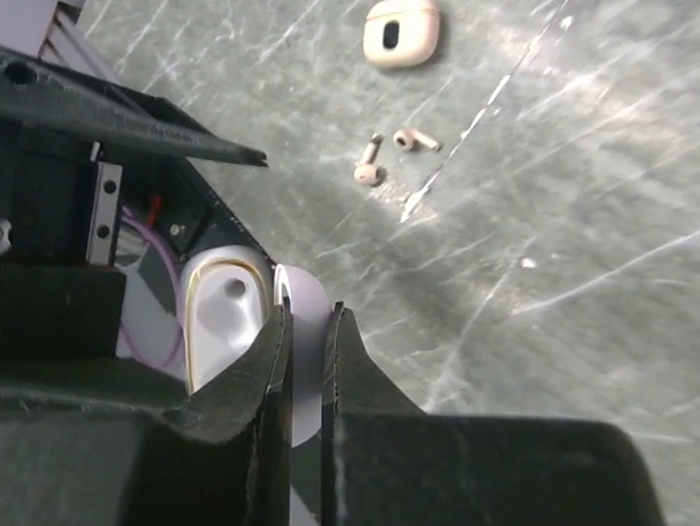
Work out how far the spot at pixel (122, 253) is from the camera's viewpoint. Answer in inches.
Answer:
~21.3 in
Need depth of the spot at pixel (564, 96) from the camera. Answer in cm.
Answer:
~30.6 cm
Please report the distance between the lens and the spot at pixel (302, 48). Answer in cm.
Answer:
~41.5 cm
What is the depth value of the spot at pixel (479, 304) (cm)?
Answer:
~33.4 cm
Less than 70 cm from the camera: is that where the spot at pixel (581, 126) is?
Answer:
yes
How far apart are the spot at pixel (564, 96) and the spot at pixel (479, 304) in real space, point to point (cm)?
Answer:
~13.4 cm
